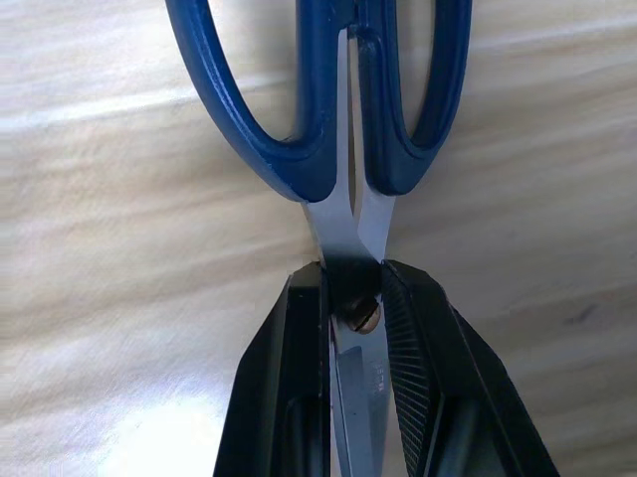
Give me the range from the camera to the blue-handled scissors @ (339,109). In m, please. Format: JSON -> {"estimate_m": 0.083}
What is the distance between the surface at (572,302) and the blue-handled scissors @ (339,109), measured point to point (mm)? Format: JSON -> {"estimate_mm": 100}
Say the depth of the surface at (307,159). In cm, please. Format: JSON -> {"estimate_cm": 7.8}
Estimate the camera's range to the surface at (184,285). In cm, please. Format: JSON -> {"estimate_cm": 11.1}
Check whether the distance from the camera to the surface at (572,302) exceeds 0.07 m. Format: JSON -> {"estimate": true}
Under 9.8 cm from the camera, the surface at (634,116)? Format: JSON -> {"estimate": false}
